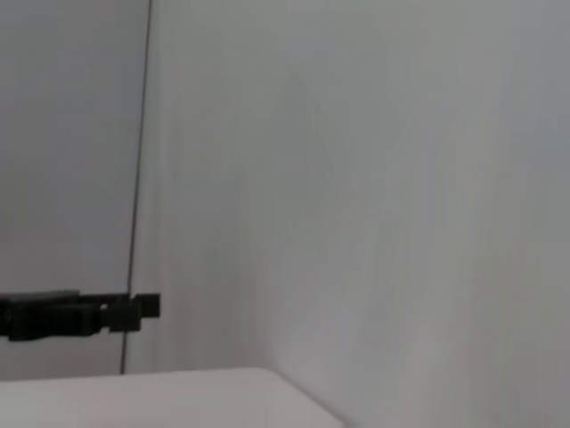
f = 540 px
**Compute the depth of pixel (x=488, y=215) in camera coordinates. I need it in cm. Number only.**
38.3

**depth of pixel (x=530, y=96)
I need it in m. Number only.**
0.361

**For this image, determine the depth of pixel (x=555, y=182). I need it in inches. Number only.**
13.6

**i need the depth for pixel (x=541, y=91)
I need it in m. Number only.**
0.355

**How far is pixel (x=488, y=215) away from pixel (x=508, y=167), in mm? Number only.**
36

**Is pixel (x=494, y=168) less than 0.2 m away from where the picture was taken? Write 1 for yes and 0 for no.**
0

